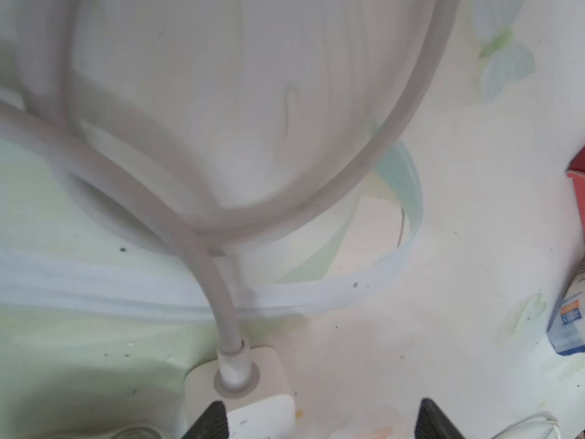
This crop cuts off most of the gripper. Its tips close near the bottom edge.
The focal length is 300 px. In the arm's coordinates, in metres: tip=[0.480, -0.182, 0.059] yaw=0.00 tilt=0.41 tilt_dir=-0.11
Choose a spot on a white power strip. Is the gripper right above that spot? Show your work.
White power strip: at (261, 409)
Spot straight below the gripper: (283, 321)
Error right in the image ≈ -0.017 m
Error up in the image ≈ -0.014 m
Image right, in the arm's axes = (cos(yaw), sin(yaw)) = (cos(0.00), sin(0.00)) = (1.000, 0.000)
Image up, in the arm's axes = (-sin(yaw), cos(yaw)) = (0.000, 1.000)
Move = error right × image right + error up × image up = -0.017 × (1.000, 0.000) + (-0.014) × (0.000, 1.000) = (-0.017, -0.014) m
New position = tip + move = (0.480, -0.182) + (-0.017, -0.014) = (0.463, -0.196) m
Length of the move = √((-0.017)² + (-0.014)²) = 0.022 m
Lined up (within 0.02 m)? 0.022 ≥ 0.02, so no
